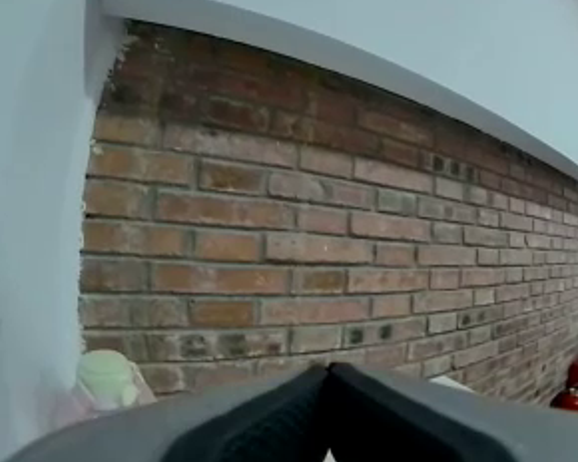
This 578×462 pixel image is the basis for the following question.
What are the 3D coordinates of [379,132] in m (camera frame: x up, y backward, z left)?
(0.217, -0.617, -0.195)

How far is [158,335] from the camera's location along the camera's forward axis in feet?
1.55

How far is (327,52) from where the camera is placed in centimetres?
45.0

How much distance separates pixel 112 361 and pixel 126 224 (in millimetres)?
212

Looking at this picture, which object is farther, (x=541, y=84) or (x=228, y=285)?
(x=541, y=84)

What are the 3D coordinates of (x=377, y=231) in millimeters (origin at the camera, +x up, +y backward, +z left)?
(-2, -617, -187)

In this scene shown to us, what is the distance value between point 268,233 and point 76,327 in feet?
1.15

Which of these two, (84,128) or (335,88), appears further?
(335,88)

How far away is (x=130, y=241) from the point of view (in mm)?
457

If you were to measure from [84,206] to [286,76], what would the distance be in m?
0.42

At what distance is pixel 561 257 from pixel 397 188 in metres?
0.97

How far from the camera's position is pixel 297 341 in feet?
1.83

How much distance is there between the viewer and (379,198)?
619mm

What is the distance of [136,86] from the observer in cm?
45.2

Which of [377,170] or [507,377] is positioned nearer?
[377,170]

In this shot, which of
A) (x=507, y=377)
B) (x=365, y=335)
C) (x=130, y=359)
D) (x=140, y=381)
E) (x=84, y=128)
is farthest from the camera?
(x=507, y=377)

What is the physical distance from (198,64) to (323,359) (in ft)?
1.98

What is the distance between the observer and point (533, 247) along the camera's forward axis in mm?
862

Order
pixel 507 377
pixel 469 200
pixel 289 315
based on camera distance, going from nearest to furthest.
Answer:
pixel 289 315
pixel 469 200
pixel 507 377

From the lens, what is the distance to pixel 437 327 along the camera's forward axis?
68.7 cm

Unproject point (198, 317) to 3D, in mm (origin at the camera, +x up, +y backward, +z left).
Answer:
(-145, -494, 153)

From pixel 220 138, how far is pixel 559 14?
141.7 cm

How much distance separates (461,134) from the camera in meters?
0.71
